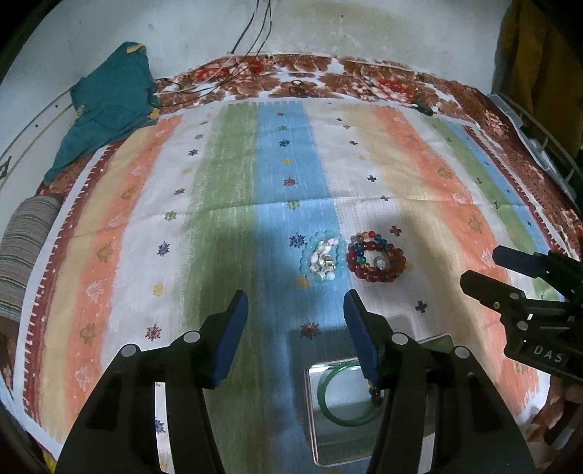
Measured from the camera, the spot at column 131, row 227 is 29.3 centimetres away.
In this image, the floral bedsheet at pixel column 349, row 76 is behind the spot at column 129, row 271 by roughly 37.4 centimetres.
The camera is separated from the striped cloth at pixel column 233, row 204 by 32.4 centimetres.
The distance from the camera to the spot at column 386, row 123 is 49.2 centimetres.
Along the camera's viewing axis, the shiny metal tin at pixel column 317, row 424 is 16.7 centimetres out.
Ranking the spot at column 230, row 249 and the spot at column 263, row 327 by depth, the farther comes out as the spot at column 230, row 249.
